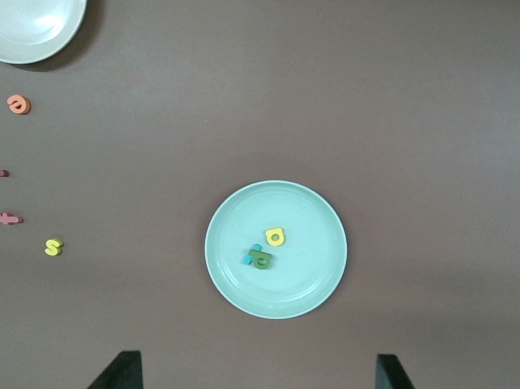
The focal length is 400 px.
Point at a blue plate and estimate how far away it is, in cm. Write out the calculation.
Location: (303, 273)
Edges: (205, 249), (346, 249)
Span in pixels = 346 − 205 = 141 px
Actual span ≈ 19.8 cm
Distance = focal length × actual span / span in pixels = 400 × 19.8 / 141 = 56.2 cm
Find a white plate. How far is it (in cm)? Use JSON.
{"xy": [20, 15], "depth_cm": 54.1}
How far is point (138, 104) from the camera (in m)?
0.558
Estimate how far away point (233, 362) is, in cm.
61.2
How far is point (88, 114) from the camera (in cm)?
56.3
